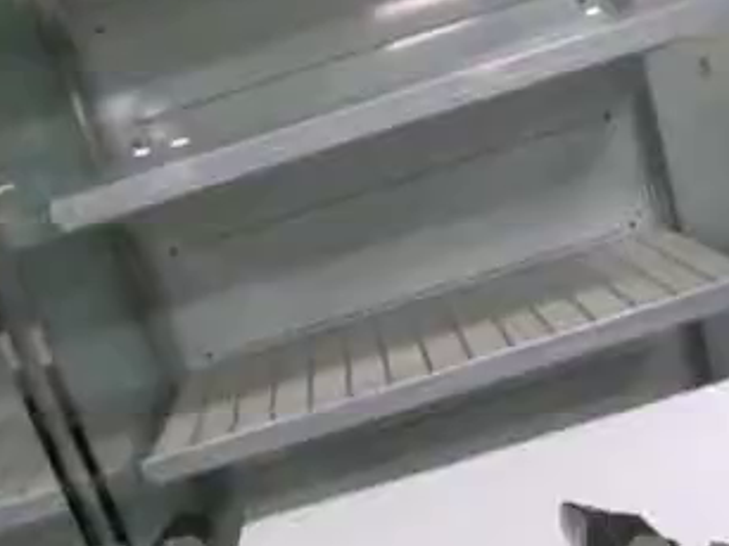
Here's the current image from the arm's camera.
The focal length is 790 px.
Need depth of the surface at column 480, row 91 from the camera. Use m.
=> about 0.99 metres
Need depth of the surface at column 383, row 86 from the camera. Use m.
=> about 1.28 metres
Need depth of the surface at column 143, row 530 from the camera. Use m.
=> about 1.02 metres
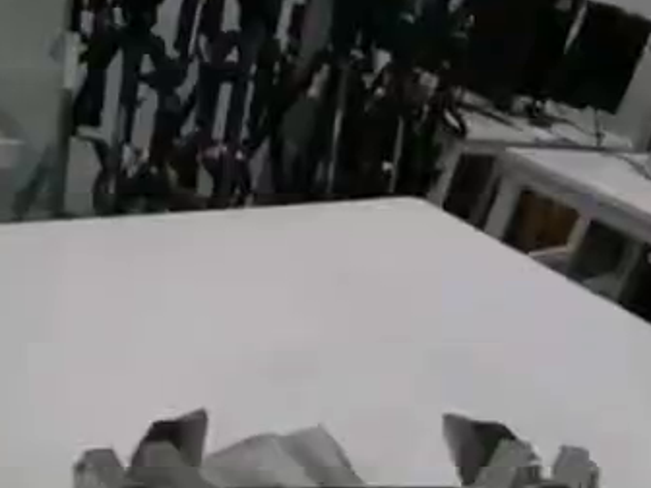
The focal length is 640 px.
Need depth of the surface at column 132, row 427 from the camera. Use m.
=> about 0.37 metres
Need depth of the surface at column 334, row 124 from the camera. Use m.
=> about 1.48 metres
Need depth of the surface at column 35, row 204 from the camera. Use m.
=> about 0.89 metres
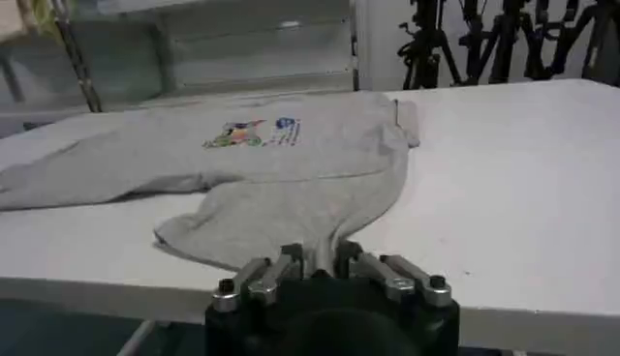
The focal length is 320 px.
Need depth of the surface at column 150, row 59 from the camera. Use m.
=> about 1.39 metres
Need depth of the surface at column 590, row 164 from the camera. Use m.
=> about 0.30 metres
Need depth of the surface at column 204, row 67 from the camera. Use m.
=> about 1.49 metres
